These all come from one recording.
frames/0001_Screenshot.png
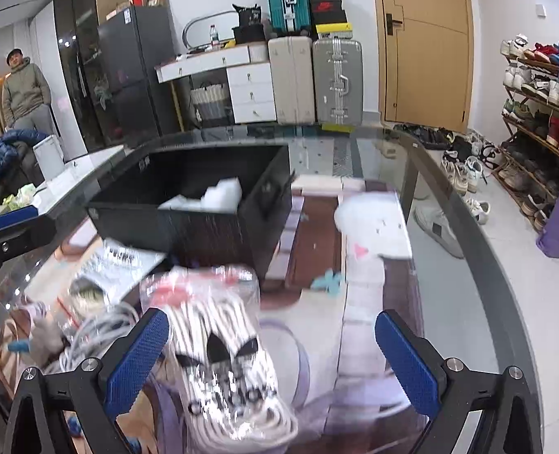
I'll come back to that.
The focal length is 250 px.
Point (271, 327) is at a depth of 16.5 cm.
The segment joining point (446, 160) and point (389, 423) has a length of 134.7 cm.
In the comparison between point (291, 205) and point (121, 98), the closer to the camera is point (291, 205).
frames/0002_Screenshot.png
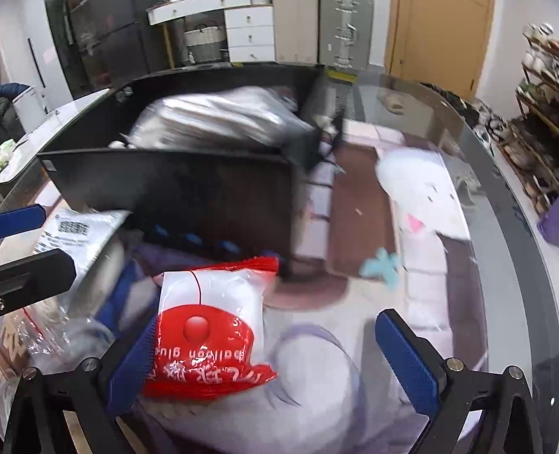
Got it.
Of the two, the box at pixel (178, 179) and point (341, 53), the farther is point (341, 53).
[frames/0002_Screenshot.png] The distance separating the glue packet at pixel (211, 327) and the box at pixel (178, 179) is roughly 5.9 cm.
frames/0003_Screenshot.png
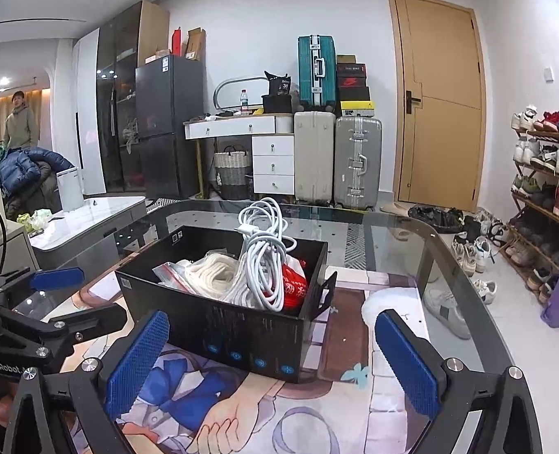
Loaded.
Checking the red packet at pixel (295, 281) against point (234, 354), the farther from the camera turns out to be the red packet at pixel (295, 281).
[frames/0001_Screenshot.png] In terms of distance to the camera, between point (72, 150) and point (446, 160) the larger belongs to point (72, 150).
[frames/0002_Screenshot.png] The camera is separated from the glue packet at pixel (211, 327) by 9.0 cm.
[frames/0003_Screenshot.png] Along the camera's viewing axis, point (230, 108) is 217.5 cm out.
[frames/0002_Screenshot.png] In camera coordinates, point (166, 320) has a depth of 9.2 cm.
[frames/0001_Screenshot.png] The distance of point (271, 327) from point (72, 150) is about 362.7 cm.
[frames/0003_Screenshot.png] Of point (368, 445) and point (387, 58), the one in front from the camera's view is point (368, 445).
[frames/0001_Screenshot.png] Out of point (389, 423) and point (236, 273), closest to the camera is point (389, 423).
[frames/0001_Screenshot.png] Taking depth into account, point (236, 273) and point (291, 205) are 13.5 cm apart.
